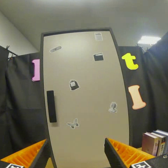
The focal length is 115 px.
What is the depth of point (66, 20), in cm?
210.5
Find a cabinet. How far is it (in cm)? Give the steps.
Position in the image: (84, 101)
Opposite edges: (45, 107), (126, 98)
Apparent size = sqrt((126 - 45)^2 + (107 - 98)^2) = 81 px
Actual size: about 34.8 cm
Depth = focal length * actual size / apparent size = 115 * 34.8 / 81 = 49.4 cm
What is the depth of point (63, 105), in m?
0.474
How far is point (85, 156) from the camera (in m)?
0.449
